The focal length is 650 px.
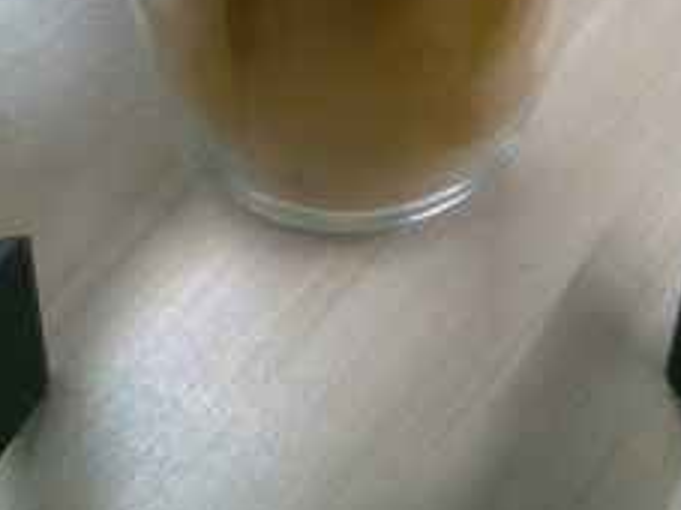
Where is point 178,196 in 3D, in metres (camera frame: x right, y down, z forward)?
(-0.036, -0.013, 0.141)

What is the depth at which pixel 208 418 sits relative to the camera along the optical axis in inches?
4.91

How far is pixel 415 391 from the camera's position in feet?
0.425

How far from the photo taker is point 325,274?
137mm

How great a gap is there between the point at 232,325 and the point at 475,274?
52 millimetres

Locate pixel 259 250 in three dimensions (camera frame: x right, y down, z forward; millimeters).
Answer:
(-17, -1, 138)

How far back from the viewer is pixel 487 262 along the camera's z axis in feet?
0.463

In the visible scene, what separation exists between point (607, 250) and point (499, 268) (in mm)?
24

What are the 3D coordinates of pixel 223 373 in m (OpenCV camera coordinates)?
(-0.023, 0.023, 0.128)

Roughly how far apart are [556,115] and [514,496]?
0.281ft

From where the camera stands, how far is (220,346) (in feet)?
0.427

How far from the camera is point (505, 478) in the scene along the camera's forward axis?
125 mm

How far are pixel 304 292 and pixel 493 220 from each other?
0.146 feet

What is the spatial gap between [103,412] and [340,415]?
45mm

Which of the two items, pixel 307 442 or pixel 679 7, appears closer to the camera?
pixel 307 442

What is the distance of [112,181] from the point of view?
0.141 metres

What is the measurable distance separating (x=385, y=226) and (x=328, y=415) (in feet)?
0.135

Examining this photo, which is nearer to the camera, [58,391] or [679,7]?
[58,391]

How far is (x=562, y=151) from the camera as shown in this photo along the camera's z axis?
15.3 cm

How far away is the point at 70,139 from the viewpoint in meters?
0.144
